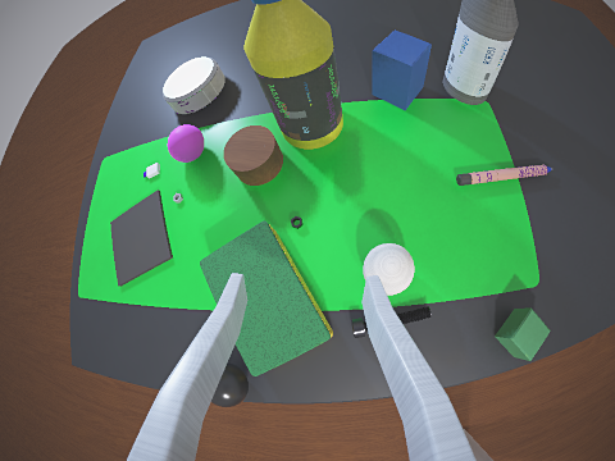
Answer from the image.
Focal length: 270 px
The camera sees the cube seen at (523, 333) at a depth of 15.6cm.
From the lens, the cylinder seen at (254, 155) is about 23.9cm away.
The 3D distance between the bottle seen at (296, 71) and the cube seen at (523, 333) comes to 26.0cm.
In camera coordinates, the spot at pixel (502, 341) has a depth of 17.6cm.
